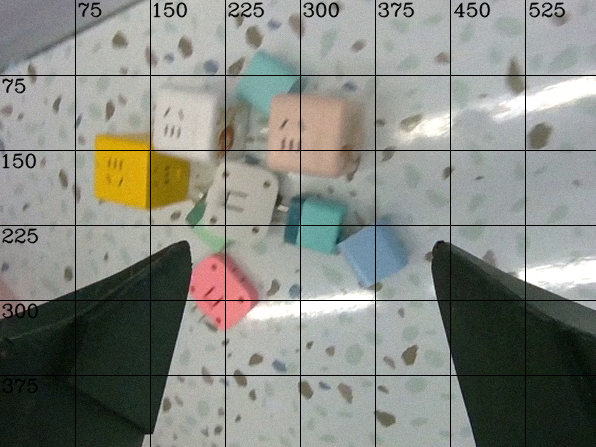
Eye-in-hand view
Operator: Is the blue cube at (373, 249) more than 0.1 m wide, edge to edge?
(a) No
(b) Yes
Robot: a
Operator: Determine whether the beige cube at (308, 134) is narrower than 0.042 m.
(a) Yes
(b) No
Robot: b
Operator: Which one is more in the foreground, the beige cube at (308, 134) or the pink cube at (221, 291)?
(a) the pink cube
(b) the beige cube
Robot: b
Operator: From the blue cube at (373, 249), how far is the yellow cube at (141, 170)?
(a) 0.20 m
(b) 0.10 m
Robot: a
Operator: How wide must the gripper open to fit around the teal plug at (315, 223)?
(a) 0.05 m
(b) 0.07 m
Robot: a
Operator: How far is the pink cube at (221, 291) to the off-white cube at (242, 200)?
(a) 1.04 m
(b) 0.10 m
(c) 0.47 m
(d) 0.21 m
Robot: b
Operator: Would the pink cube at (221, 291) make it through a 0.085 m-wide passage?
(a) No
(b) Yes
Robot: b
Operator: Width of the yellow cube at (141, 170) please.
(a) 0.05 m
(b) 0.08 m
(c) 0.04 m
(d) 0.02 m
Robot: b
